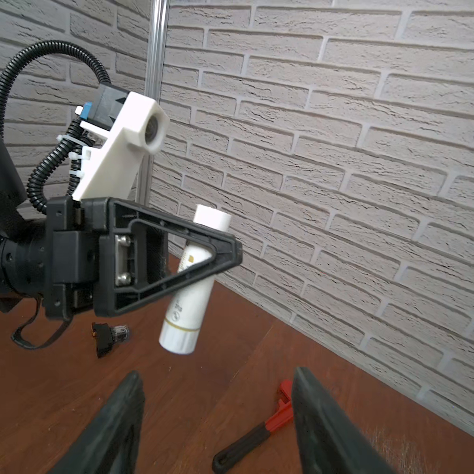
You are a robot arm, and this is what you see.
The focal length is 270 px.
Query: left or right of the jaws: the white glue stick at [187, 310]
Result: Looks like left.
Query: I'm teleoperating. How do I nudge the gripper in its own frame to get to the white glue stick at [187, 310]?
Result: Move the gripper 1.7 cm to the left, 2.9 cm down and 6.7 cm forward.
